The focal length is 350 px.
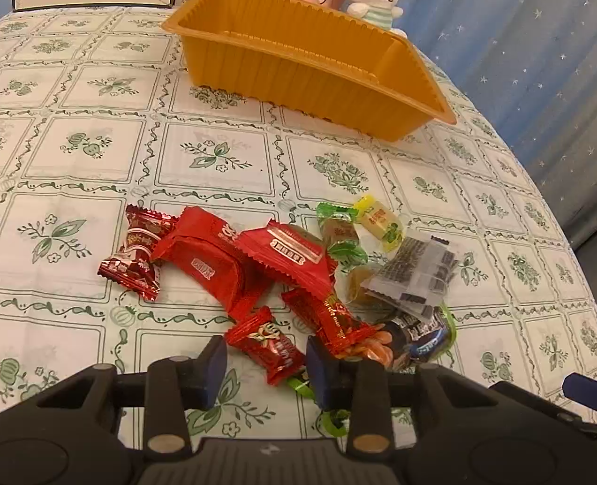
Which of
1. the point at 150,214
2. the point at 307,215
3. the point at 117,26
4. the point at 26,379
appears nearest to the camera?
the point at 26,379

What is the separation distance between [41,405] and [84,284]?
113 millimetres

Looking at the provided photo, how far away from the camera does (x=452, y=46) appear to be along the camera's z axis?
28.78 inches

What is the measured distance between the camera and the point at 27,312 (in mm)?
138

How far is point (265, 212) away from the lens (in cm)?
23.1

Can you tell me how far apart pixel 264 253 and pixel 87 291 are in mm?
96

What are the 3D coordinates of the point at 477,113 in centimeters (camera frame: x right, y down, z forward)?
(30.0, -21.5, 50.0)

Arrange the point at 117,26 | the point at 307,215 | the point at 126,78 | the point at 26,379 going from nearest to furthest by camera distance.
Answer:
the point at 26,379
the point at 307,215
the point at 126,78
the point at 117,26

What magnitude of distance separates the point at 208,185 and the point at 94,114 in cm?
12.2

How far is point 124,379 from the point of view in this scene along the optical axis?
85 mm

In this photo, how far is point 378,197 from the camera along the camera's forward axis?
279mm

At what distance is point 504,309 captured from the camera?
0.256m

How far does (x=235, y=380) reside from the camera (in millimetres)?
161

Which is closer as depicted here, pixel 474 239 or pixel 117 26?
pixel 474 239

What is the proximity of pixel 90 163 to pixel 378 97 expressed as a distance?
23.3 centimetres

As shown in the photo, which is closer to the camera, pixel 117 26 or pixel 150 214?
pixel 150 214

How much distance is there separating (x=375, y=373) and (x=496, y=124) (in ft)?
3.331

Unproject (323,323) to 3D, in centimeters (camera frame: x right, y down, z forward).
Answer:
(1.3, 4.2, 17.8)

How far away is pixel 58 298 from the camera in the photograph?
0.491ft

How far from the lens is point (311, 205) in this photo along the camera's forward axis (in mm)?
248

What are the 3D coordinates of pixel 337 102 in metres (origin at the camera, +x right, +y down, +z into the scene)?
(0.037, -0.125, 0.294)

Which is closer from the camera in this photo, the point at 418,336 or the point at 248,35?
the point at 418,336

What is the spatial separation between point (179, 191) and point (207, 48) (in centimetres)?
12.7
